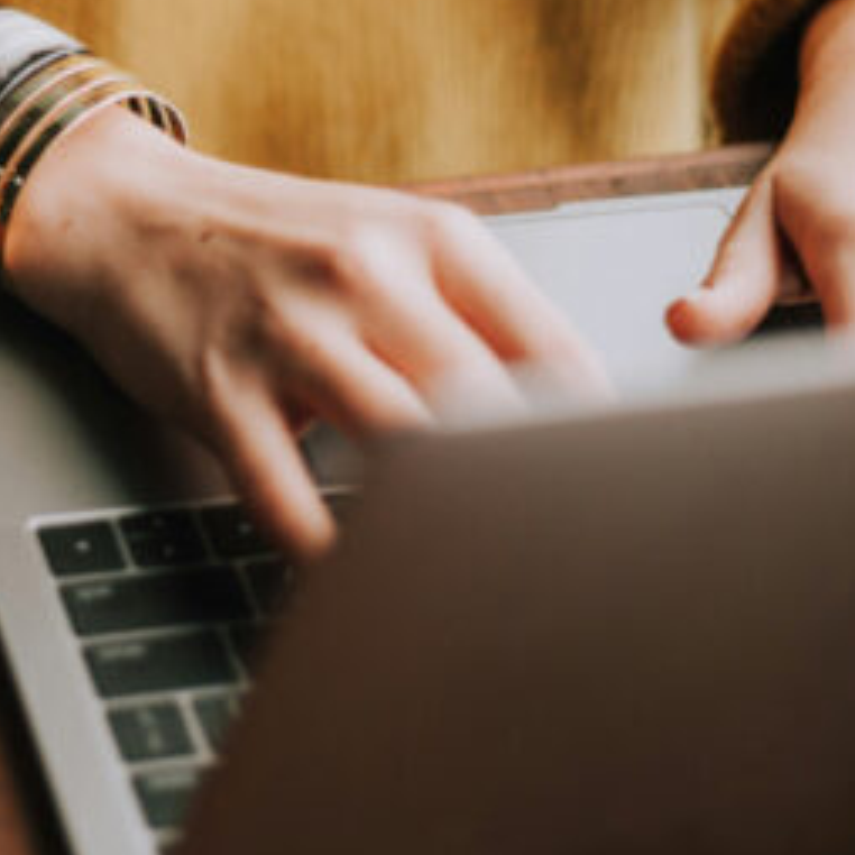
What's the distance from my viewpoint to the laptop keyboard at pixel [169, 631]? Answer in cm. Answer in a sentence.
The laptop keyboard at pixel [169, 631] is at a depth of 58.3 cm.
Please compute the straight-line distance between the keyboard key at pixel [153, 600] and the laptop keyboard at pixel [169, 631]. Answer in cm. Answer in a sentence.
The vector from the keyboard key at pixel [153, 600] to the laptop keyboard at pixel [169, 631] has a length of 1.1 cm.
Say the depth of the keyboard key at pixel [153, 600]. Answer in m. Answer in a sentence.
Relative to the camera, the keyboard key at pixel [153, 600] sits at a depth of 0.592 m.
